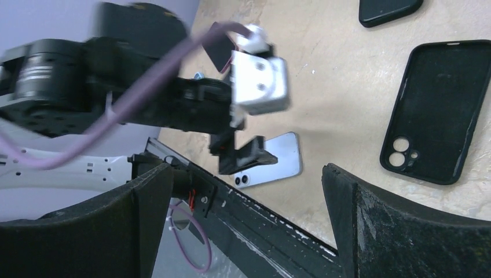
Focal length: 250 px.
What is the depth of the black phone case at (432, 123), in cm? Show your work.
Real size ≈ 15.2 cm
Edges: (416, 178), (457, 41)
Apparent size = sqrt((457 - 416)^2 + (178 - 41)^2) = 143 px
Distance from the camera = focal length * real size / apparent size = 250 * 15.2 / 143 = 26.6 cm
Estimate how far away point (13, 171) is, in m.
0.340
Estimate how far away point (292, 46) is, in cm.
43.9
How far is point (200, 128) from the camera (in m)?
0.275
